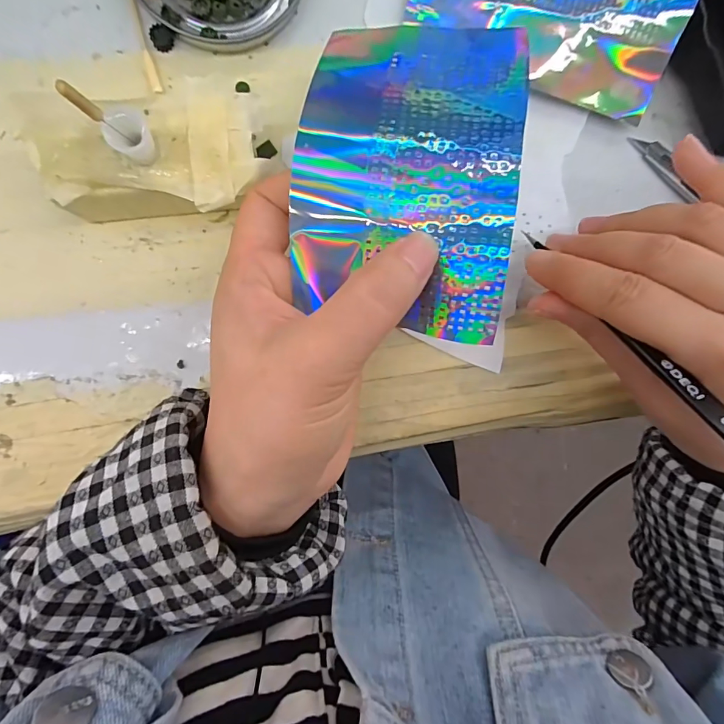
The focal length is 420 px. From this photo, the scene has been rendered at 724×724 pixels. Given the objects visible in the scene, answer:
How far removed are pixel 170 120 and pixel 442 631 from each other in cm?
24.8

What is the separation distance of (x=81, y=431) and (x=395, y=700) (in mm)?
177

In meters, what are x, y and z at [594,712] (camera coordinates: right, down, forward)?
(0.090, 0.136, 0.160)

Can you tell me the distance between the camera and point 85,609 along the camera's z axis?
0.15 m

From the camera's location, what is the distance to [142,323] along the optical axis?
0.629ft

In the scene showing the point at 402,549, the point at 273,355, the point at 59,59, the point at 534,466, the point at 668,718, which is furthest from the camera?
the point at 534,466

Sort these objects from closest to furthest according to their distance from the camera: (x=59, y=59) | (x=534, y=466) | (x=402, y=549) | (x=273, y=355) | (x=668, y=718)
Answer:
(x=273, y=355) < (x=668, y=718) < (x=59, y=59) < (x=402, y=549) < (x=534, y=466)

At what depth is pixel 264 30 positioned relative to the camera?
0.19m

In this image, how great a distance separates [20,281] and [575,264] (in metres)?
0.24

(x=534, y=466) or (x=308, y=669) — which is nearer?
(x=308, y=669)

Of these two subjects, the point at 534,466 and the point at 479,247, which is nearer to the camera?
the point at 479,247

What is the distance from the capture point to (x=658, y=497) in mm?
206

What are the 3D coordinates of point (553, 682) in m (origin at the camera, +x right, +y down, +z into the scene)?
(0.079, 0.132, 0.170)

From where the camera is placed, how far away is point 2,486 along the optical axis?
0.19m

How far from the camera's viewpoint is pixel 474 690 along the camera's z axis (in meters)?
0.17

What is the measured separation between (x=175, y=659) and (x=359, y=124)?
211 mm

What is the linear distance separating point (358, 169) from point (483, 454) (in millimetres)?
984

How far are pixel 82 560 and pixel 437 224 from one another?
15.9cm

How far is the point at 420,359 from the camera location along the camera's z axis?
20.7 centimetres

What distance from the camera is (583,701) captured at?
0.16 metres

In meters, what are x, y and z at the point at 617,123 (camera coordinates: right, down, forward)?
(0.130, -0.122, 0.210)

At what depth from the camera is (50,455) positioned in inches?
7.56

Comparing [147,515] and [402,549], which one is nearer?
[147,515]
